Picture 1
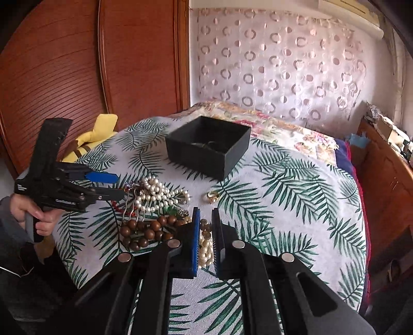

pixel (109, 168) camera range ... 12.3 inches
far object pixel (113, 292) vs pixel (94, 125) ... pixel (94, 125)
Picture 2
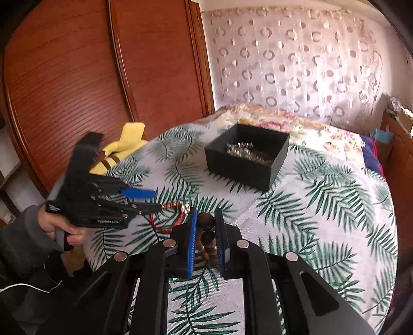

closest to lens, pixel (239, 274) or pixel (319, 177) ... pixel (239, 274)
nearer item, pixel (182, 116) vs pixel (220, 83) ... pixel (182, 116)
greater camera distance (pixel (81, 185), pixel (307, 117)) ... pixel (307, 117)
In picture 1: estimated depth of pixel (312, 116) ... 62.9 inches
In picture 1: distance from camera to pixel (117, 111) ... 34.3 inches
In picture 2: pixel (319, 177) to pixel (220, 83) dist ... 90.6 inches
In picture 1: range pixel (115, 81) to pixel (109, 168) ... 31.7 inches
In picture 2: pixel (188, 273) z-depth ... 2.7 inches
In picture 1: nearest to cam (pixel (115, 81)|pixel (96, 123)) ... pixel (96, 123)
